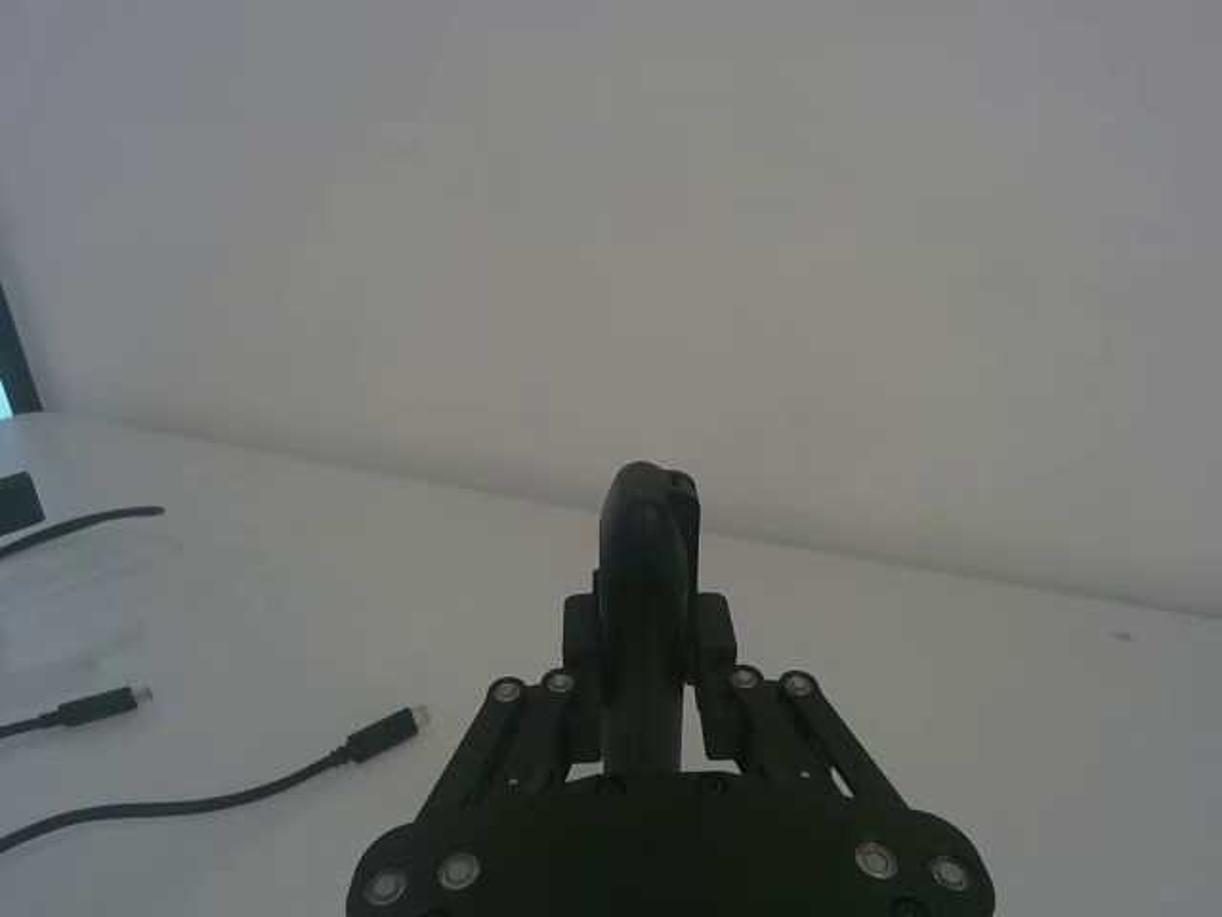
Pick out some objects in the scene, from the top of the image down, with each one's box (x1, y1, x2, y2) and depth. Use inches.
1. black USB cable: [0, 506, 166, 560], 19.1 in
2. black USB cable: [0, 686, 151, 739], 13.3 in
3. black USB cable: [0, 707, 428, 854], 12.8 in

